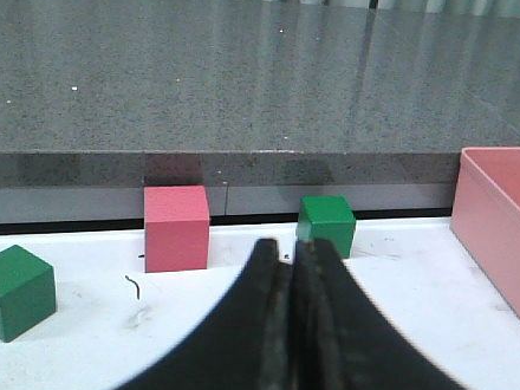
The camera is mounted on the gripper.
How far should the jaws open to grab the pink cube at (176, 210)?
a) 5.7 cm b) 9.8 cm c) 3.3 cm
a
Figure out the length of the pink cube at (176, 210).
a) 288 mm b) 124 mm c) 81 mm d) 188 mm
c
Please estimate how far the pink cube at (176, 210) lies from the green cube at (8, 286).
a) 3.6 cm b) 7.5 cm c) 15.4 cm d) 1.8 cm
c
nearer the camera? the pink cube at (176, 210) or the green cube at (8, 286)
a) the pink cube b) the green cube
b
